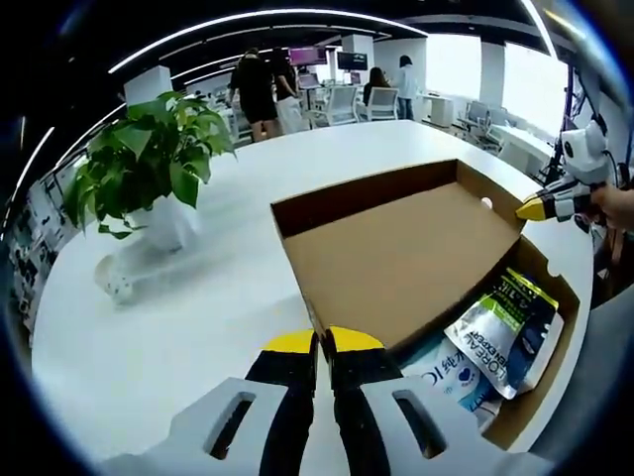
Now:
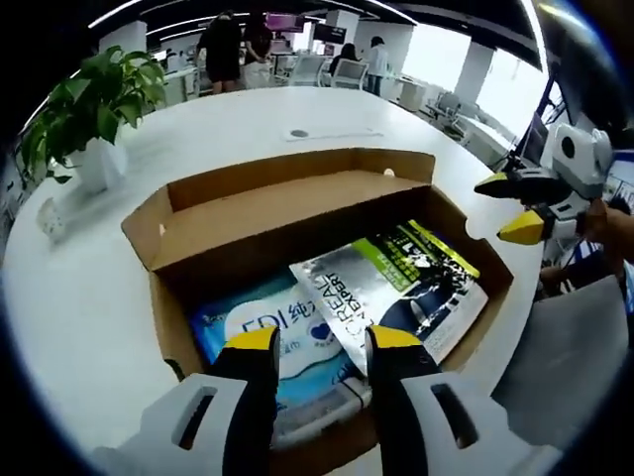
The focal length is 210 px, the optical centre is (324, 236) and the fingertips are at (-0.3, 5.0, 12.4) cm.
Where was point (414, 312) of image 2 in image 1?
[525, 346]
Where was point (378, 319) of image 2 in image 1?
[507, 357]
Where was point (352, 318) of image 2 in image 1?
[491, 360]
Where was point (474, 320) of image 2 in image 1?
[557, 342]
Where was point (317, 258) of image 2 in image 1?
[460, 319]
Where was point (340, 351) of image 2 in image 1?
[477, 386]
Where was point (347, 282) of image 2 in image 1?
[484, 334]
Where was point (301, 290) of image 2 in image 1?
[448, 346]
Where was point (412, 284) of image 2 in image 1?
[521, 324]
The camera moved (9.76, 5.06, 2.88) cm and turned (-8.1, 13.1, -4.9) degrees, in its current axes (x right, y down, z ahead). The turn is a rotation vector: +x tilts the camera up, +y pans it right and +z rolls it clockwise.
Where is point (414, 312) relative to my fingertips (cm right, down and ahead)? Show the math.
Match in image 1: (525, 346)
Lens distortion: too large to triangulate
Depth by eye ≈ 15.0 cm
Right of the camera ≈ 7.3 cm
Down from the camera ≈ 6.1 cm
From the fingertips = (right, down, depth) − fingertips = (7.3, 6.1, 15.0) − (-0.3, 5.0, 12.4) = (7.6, 1.1, 2.6) cm
Between the fingers? no
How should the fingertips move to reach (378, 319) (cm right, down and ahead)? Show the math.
Match in image 1: (507, 357)
Lens distortion: too large to triangulate
Depth by eye ≈ 14.4 cm
Right of the camera ≈ 4.1 cm
Down from the camera ≈ 6.2 cm
From the fingertips = (right, down, depth) − fingertips = (4.1, 6.2, 14.4) − (-0.3, 5.0, 12.4) = (4.4, 1.2, 2.0) cm
Between the fingers? no
